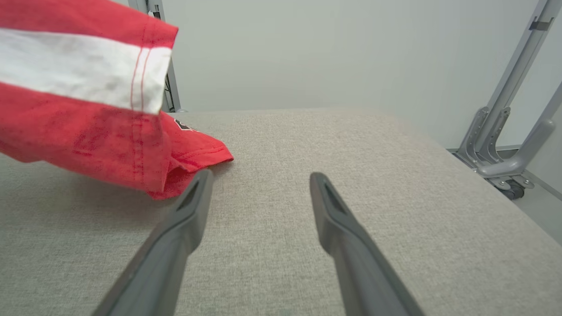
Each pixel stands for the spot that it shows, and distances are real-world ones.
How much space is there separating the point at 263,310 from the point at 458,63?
87.2 cm

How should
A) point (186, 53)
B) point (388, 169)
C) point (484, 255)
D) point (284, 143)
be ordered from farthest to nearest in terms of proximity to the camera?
point (186, 53) → point (284, 143) → point (388, 169) → point (484, 255)

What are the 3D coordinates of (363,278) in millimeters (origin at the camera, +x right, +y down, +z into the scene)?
(22, 32, 66)

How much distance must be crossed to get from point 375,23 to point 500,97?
497mm

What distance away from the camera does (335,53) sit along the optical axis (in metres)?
0.68

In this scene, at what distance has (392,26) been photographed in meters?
0.66

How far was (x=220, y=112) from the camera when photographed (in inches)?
15.99

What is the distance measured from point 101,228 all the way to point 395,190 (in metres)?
0.27

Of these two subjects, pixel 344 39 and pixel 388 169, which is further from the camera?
pixel 344 39

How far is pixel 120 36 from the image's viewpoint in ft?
0.43

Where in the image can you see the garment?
(57, 102)

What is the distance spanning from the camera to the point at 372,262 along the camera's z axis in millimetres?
69

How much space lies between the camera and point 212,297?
152 millimetres

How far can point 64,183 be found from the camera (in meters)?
0.23

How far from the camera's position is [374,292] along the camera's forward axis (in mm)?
62

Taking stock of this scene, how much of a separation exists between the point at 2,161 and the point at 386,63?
0.81m

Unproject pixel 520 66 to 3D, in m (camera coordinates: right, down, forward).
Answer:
(0.709, -0.271, 0.749)

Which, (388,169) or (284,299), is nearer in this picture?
(284,299)
